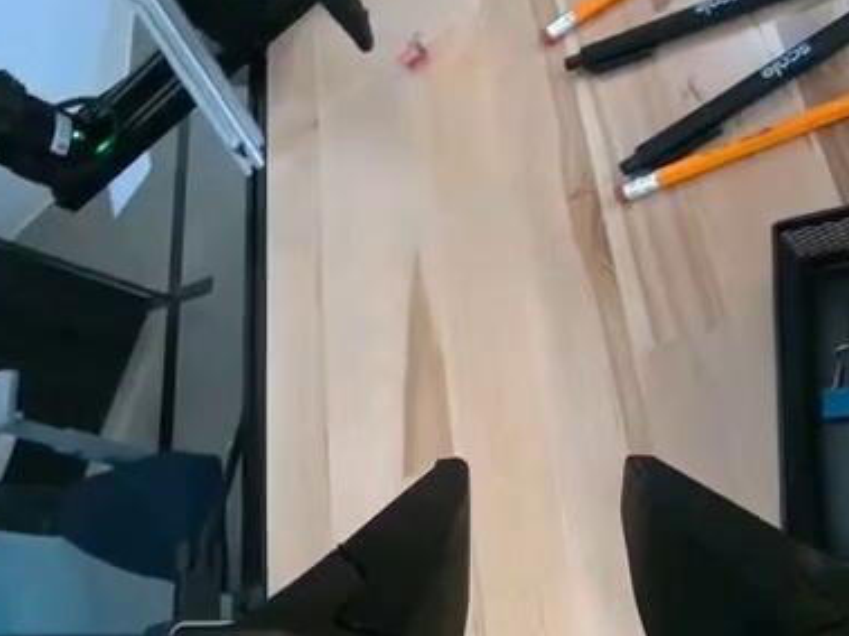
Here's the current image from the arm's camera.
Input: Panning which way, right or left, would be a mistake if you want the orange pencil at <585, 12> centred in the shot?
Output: left
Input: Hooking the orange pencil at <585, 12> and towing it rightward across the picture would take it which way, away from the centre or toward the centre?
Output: away from the centre
